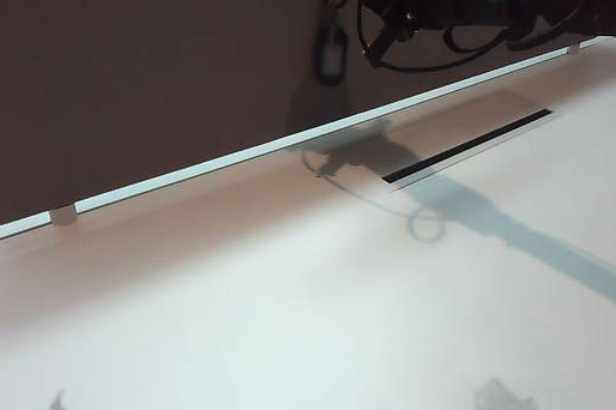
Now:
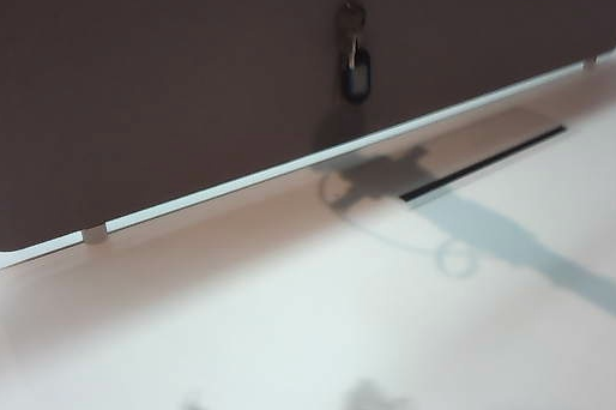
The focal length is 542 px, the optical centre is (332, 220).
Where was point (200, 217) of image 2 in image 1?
[175, 198]
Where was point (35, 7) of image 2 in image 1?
out of view
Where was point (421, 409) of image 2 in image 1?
[403, 392]
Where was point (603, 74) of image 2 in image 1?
[586, 59]
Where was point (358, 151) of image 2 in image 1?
[340, 132]
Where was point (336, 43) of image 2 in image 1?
[316, 18]
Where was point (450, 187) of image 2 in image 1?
[433, 169]
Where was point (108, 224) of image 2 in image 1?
[78, 205]
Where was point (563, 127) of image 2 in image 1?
[548, 111]
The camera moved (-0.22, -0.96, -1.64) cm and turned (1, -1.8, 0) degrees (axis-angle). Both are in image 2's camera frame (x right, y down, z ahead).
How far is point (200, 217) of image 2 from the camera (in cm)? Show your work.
In image 1: (175, 198)
Lens distortion: small
With the camera's turn undone = (175, 198) rotated by (-1, 1.8, 0) degrees = (193, 208)
Shift in y = 208 - 217 = -9 px, too small to triangulate
Estimated depth: about 60.0 cm
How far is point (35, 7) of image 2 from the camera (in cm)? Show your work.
In image 1: out of view, so can't triangulate
Estimated depth: about 41.0 cm
